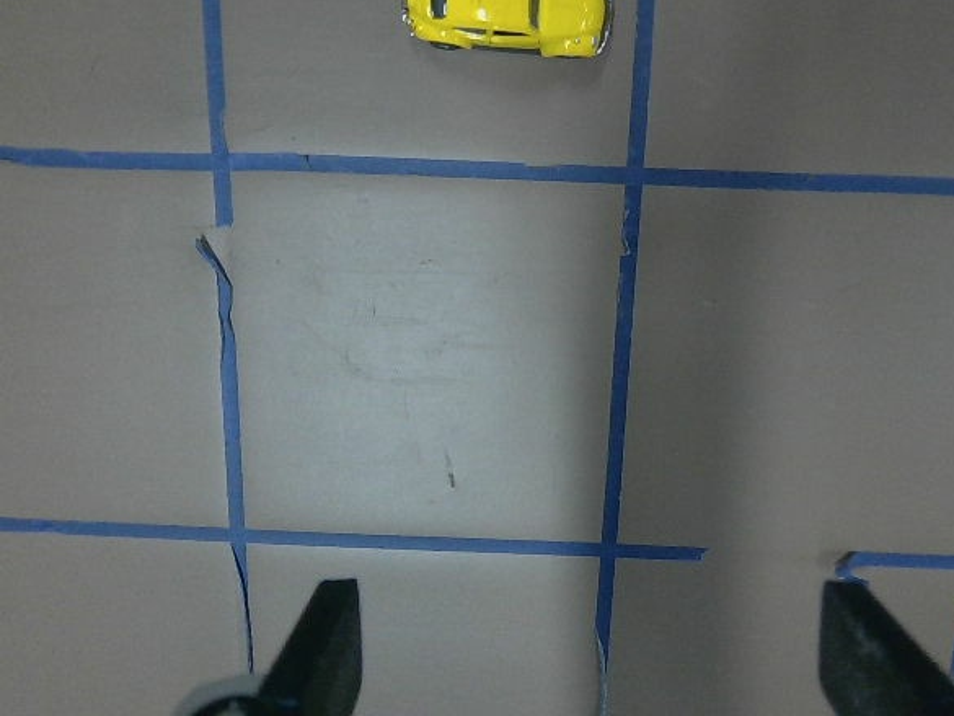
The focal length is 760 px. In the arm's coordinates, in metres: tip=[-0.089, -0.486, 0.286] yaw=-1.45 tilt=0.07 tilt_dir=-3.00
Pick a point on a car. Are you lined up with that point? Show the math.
Car: pixel (465, 2)
Where the gripper would land: (549, 328)
Gap right in the picture: about -0.040 m
Gap up in the picture: about 0.180 m
Picture right, in the arm's axes = (cos(yaw), sin(yaw)) = (cos(-1.45), sin(-1.45)) = (0.121, -0.993)
Picture up, in the arm's axes = (-sin(yaw), cos(yaw)) = (0.993, 0.121)
Move = gap right * picture right + gap up * picture up = -0.040 * (0.121, -0.993) + 0.180 * (0.993, 0.121) = (0.174, 0.061) m
New position = tip + move = (-0.089, -0.486) + (0.174, 0.061) = (0.085, -0.425) m
Distance to move = sqrt(0.174^2 + 0.061^2) = 0.184 m
Lined up (within 0.02 m)? 0.184 >= 0.02, so no
